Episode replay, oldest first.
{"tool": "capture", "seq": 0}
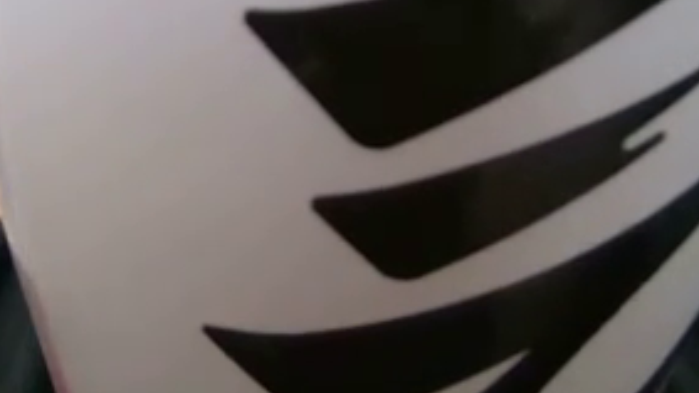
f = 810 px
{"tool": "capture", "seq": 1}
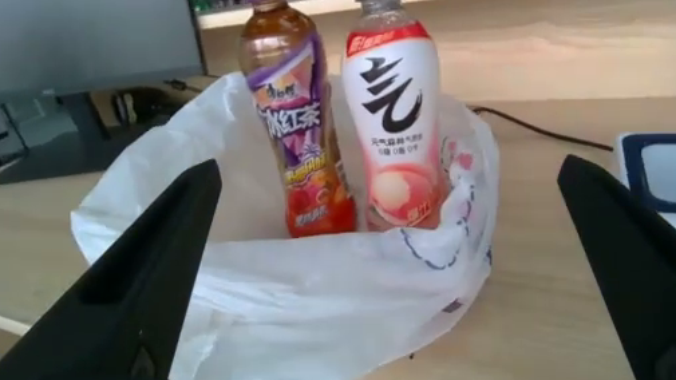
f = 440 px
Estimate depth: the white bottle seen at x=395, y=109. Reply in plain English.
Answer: It's 28.2 centimeters away.
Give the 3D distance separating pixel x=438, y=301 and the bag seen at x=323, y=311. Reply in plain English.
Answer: Looks like 6.9 centimeters.
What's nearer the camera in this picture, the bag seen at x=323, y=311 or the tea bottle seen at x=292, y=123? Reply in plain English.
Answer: The bag is closest.
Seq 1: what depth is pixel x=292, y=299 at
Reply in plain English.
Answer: Its depth is about 23.1 centimeters.
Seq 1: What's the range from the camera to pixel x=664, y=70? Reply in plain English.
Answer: Pixel x=664, y=70 sits about 51.4 centimeters away.
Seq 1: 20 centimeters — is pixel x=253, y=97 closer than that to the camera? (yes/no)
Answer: No.
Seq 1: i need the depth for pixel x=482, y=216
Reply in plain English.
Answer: 27.9 centimeters, roughly.
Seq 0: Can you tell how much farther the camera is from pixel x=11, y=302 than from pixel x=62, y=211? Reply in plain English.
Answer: 3.0 centimeters farther.
